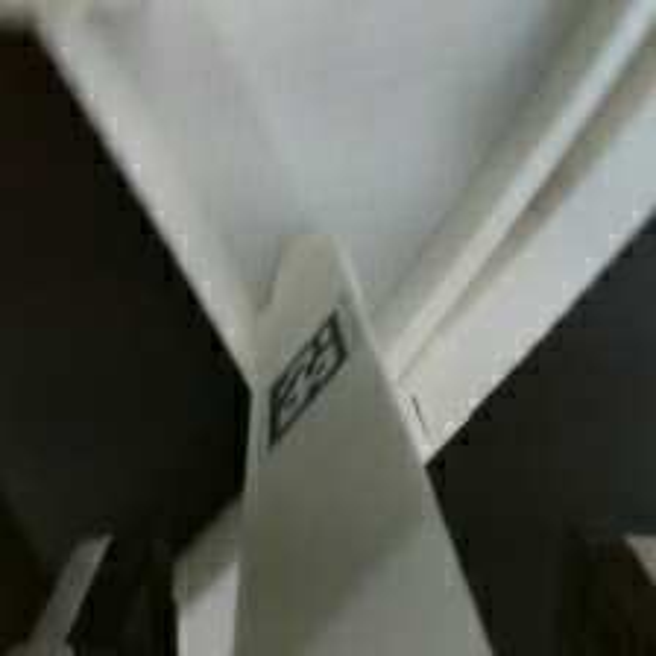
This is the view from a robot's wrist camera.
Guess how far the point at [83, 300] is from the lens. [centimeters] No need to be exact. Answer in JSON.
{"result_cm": 18}
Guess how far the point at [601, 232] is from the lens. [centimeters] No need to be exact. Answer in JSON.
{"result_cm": 16}
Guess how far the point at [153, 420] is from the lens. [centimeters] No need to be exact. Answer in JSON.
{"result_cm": 19}
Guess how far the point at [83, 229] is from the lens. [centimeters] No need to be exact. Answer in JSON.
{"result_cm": 17}
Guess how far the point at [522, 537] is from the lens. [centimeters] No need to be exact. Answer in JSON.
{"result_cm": 22}
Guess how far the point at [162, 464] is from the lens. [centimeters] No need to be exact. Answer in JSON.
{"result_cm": 19}
